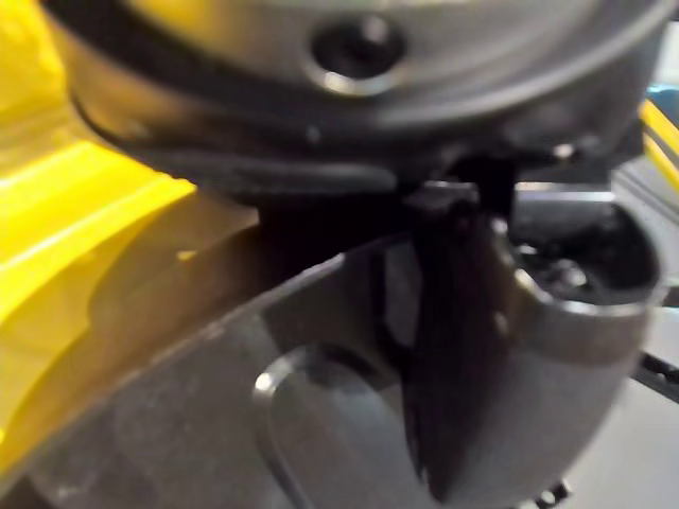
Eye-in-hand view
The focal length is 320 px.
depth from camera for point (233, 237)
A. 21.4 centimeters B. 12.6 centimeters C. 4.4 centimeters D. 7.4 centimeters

D

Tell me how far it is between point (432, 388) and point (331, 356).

2.5 centimeters

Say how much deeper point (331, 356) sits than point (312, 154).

2.7 centimeters

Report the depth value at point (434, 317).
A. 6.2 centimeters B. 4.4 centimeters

A

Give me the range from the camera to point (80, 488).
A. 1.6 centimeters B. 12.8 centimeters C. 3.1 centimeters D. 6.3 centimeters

D

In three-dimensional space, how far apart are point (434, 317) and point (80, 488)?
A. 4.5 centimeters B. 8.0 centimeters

B

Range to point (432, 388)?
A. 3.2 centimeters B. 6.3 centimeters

B

